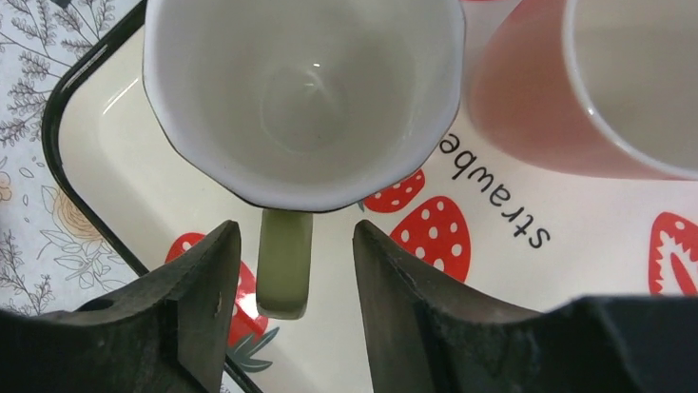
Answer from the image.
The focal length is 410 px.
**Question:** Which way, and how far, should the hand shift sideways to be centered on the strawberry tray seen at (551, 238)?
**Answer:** right by 13.3 centimeters

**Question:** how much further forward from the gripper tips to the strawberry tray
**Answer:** roughly 3.1 centimeters

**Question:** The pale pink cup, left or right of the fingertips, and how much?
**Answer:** right by 7.8 centimeters

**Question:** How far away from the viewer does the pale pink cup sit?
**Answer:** roughly 11.0 centimeters

